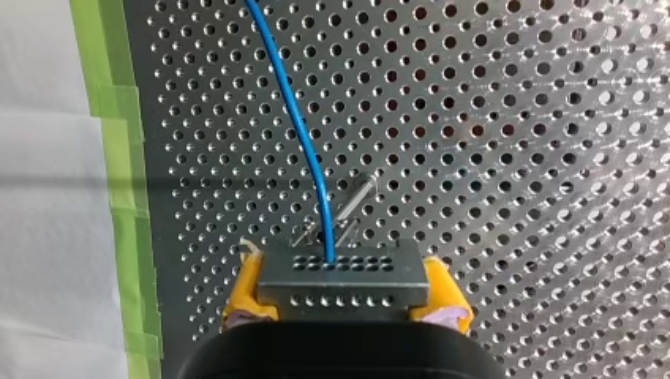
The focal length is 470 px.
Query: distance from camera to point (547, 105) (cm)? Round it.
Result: 32 centimetres
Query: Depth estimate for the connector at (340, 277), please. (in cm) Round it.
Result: 11 centimetres
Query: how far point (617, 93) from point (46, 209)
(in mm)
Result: 496 millimetres
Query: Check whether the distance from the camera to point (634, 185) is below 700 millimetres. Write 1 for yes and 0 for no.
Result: 1
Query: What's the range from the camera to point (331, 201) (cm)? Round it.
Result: 38 centimetres
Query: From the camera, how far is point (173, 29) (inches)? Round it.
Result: 15 inches
